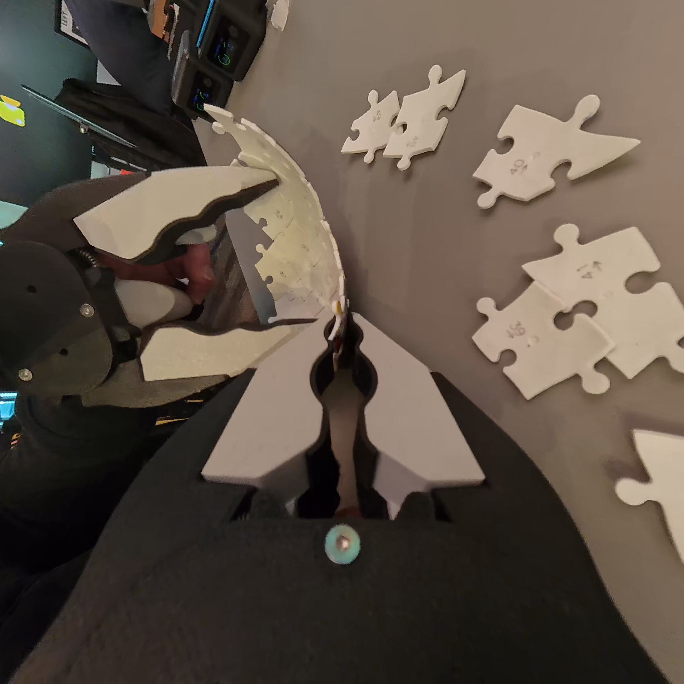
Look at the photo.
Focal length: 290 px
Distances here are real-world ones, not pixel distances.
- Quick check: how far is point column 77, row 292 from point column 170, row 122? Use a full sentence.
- distance from point column 77, row 292 to point column 170, row 122 is roughly 173.7 cm
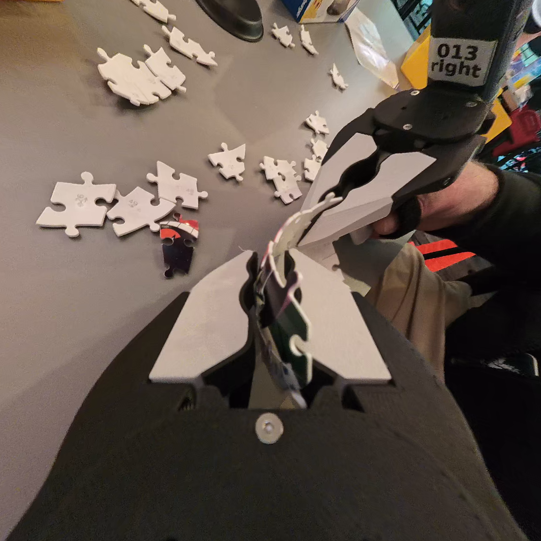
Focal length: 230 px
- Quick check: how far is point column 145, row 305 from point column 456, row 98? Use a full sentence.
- distance from point column 145, row 305 to point column 456, row 98 is roughly 25.1 cm
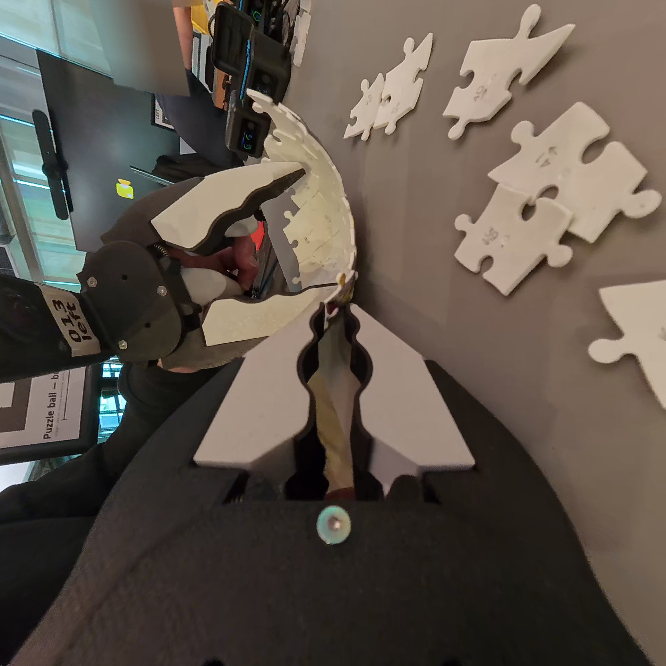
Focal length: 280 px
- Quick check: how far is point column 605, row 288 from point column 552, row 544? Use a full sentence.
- distance from point column 605, row 288 to point column 552, row 544 is roughly 5.7 cm
